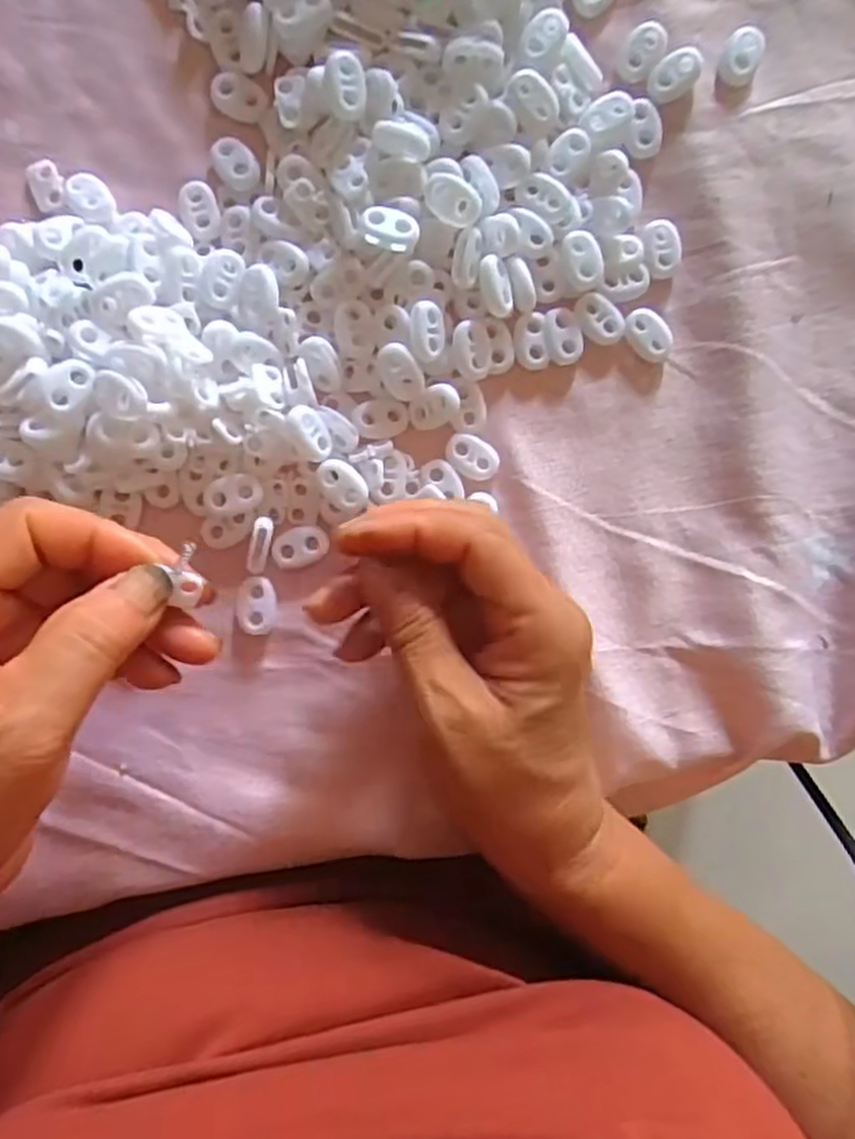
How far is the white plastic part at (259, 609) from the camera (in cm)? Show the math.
Opposite edges: (256, 575), (256, 636)
Physical size ≈ 2.4 cm
Size in pixels = 636 - 575 = 61 px
Focal length ≈ 740 px
Depth = focal length * physical size / size in pixels = 740 * 2.4 / 61 = 29.1 cm
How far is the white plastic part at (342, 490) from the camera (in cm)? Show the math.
Opposite edges: (343, 460), (343, 513)
Physical size ≈ 2.0 cm
Size in pixels = 513 - 460 = 53 px
Depth = focal length * physical size / size in pixels = 740 * 2.0 / 53 = 27.9 cm
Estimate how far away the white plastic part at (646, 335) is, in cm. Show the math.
Opposite edges: (648, 309), (648, 362)
Physical size ≈ 2.1 cm
Size in pixels = 362 - 309 = 53 px
Depth = focal length * physical size / size in pixels = 740 * 2.1 / 53 = 29.3 cm
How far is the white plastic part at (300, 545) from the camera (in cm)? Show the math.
Opposite edges: (271, 547), (329, 547)
Physical size ≈ 2.3 cm
Size in pixels = 329 - 271 = 58 px
Depth = focal length * physical size / size in pixels = 740 * 2.3 / 58 = 29.3 cm
